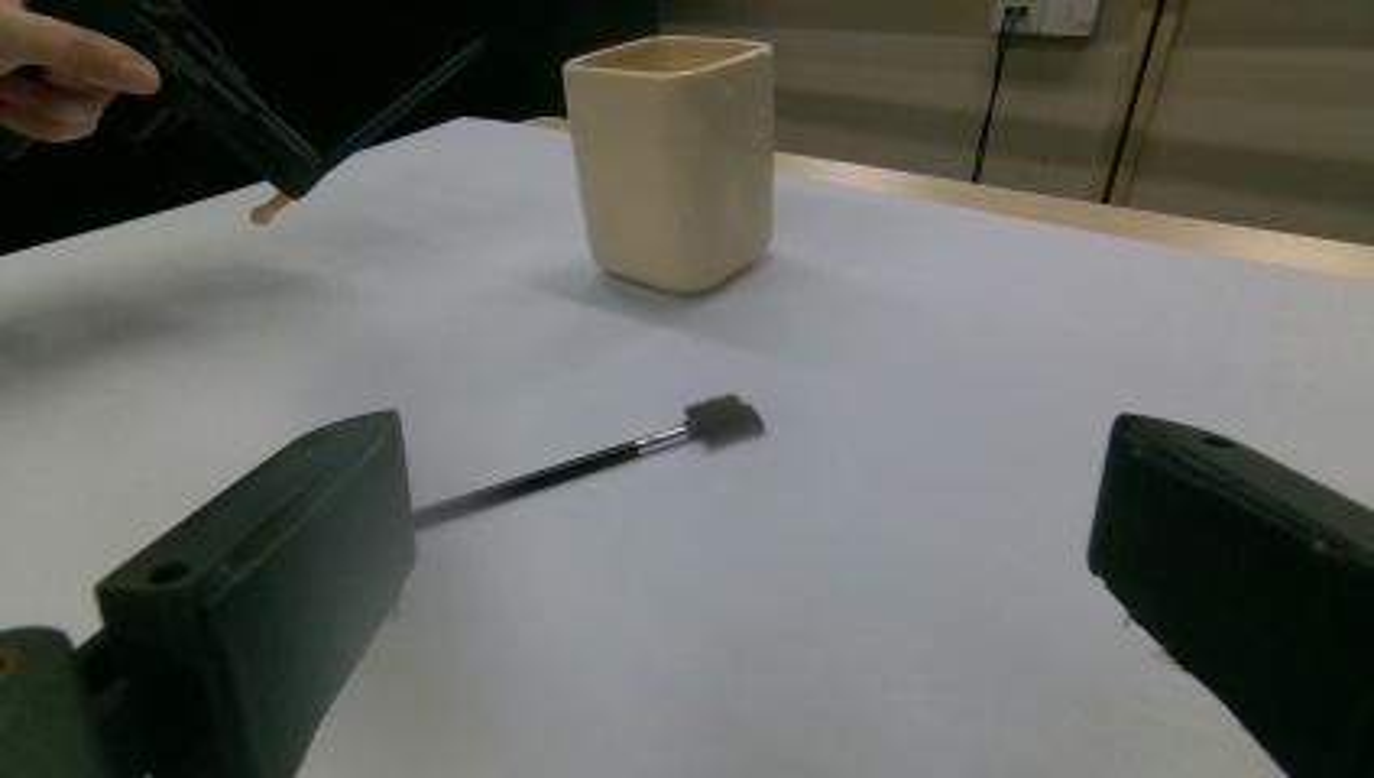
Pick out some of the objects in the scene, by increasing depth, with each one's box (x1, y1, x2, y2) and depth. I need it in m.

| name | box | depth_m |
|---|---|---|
| black makeup brush | [412, 395, 765, 528] | 0.278 |
| beige ceramic cup | [564, 36, 774, 292] | 0.311 |

